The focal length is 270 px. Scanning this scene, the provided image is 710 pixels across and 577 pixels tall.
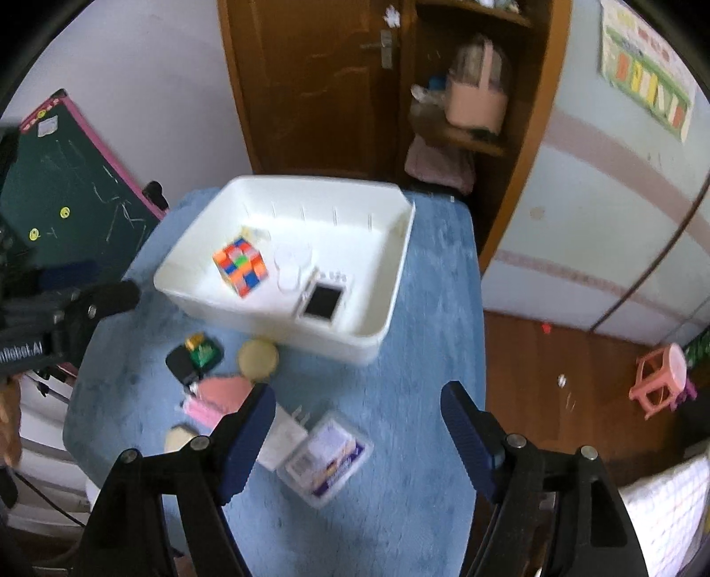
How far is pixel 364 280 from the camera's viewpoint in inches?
14.77

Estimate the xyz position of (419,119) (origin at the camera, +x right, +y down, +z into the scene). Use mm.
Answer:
(178, -577, 656)

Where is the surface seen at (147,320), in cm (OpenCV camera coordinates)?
(-34.2, 1.3, 34.5)

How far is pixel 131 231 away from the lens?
19.92 inches

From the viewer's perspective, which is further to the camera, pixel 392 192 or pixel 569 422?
pixel 569 422

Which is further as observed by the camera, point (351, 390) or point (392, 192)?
point (392, 192)

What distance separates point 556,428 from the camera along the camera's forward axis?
80.9cm

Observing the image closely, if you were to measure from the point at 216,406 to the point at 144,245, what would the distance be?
1.412 ft

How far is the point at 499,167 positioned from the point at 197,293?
32.08 inches

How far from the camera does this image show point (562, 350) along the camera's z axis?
98.3 centimetres

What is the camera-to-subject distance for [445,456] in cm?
25.2

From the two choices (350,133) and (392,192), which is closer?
(392,192)

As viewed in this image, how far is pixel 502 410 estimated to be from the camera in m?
0.87

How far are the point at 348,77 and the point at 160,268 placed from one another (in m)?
1.14

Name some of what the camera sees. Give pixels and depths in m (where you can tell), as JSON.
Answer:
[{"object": "white bin", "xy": [382, 329]}, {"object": "clear plastic case", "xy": [323, 457]}, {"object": "colour cube", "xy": [241, 266], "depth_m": 0.325}, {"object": "dark panel", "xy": [321, 302], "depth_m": 0.326}, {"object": "round cream disc", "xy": [258, 358], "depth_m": 0.302}]

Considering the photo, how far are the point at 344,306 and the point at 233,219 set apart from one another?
0.838 feet

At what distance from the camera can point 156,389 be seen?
11.32 inches

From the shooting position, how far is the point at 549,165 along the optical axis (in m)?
0.51
